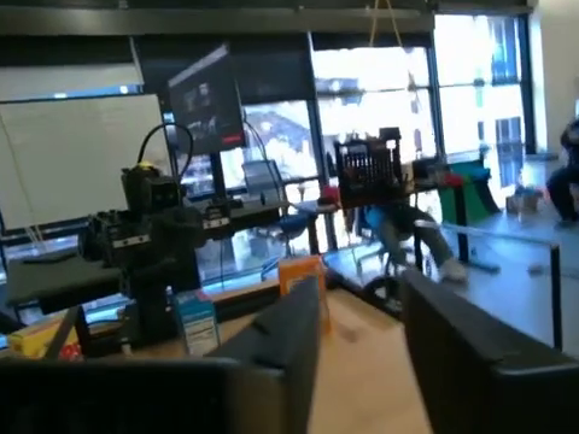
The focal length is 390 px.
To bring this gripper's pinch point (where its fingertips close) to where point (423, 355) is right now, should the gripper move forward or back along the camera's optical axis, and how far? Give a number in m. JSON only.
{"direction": "back", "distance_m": 0.022}

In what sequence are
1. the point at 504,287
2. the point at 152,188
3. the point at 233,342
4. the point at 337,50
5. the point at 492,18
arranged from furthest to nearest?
the point at 492,18 → the point at 337,50 → the point at 504,287 → the point at 152,188 → the point at 233,342

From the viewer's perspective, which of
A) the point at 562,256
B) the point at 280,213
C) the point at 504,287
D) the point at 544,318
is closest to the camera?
the point at 280,213

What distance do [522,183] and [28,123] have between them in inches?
199.61

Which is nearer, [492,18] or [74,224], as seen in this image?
[74,224]

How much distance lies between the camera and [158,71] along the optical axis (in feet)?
11.534

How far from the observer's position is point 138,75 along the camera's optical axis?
3.466 m

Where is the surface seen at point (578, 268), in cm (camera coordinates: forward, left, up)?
(284.4, -225.4, -40.1)

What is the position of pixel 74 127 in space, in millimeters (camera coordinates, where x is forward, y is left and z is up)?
(3158, 1643, 691)

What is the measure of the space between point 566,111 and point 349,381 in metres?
4.933

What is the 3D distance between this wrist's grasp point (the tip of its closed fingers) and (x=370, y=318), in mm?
589

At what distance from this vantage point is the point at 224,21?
11.857 ft

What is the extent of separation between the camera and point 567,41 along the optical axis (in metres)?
3.885

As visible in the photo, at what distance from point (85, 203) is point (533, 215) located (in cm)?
465.2

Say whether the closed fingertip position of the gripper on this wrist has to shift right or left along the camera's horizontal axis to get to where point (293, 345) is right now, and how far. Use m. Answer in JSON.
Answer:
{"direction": "left", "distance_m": 0.020}

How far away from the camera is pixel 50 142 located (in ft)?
10.258

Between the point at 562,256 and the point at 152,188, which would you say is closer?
the point at 152,188

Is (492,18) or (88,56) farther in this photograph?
(492,18)

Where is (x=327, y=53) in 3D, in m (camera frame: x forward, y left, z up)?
(3.947, -0.393, 1.655)

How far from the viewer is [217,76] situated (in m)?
1.427

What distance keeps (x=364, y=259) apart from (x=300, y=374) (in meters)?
3.730

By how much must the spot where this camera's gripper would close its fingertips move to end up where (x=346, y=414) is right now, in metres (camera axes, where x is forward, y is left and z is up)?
(0.260, -0.034, -0.169)

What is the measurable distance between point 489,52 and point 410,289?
209.55 inches

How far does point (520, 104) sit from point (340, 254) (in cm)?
310.4

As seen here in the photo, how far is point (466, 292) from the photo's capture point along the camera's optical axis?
9.274 ft

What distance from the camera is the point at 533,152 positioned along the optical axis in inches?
186.30

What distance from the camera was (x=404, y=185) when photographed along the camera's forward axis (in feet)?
8.932
